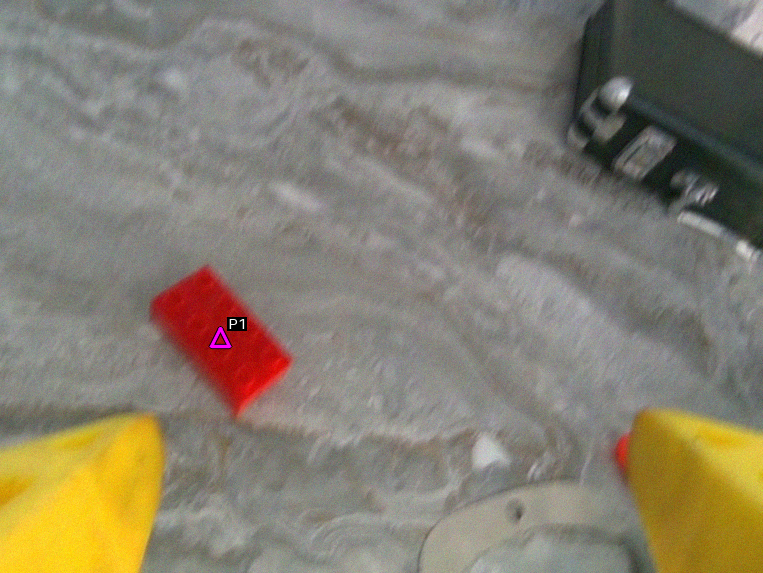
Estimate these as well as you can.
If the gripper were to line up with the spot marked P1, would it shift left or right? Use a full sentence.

From the hand's current position, the spot marked P1 is to the left.

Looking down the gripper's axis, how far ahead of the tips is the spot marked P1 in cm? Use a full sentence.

To be level with the spot marked P1, the gripper must still advance 13.5 centimetres.

